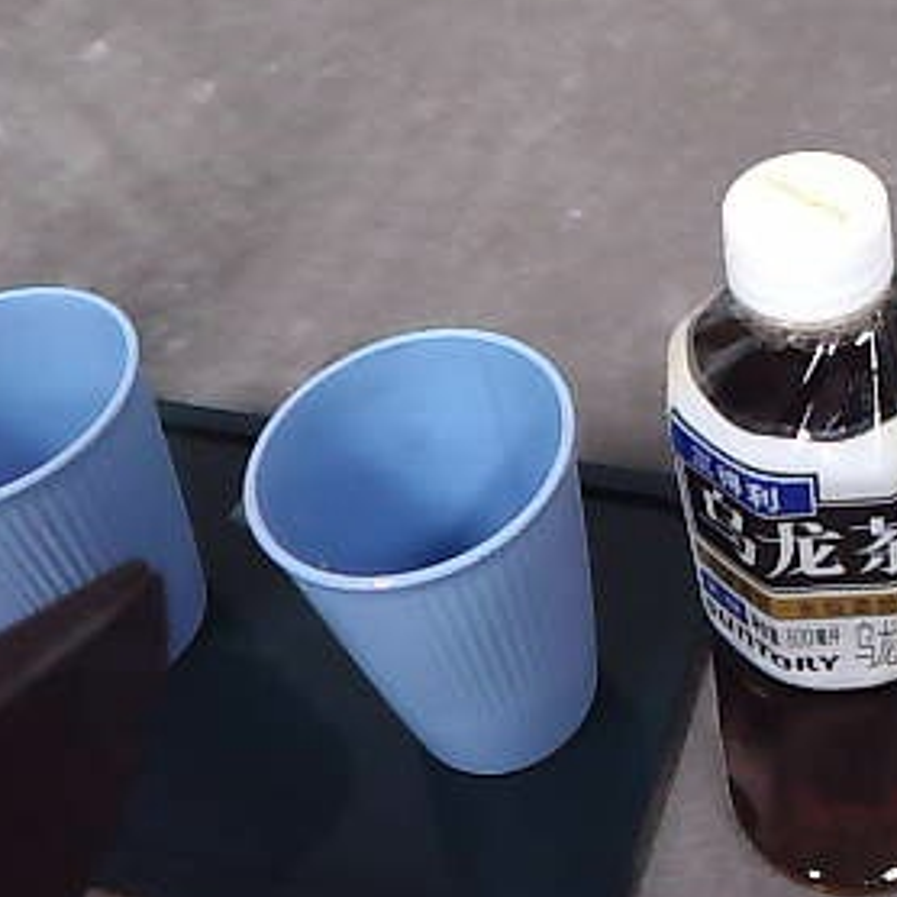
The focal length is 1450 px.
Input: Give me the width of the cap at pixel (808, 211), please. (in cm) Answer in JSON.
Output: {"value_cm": 3.0}
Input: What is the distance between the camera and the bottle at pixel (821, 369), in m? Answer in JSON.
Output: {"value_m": 0.269}
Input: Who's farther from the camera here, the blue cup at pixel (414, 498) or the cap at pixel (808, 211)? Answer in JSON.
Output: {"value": "blue cup"}
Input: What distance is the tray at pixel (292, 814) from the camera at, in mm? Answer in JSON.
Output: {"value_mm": 407}
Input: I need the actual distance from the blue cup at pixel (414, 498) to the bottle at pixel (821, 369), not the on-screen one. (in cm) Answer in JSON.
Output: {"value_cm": 18.1}
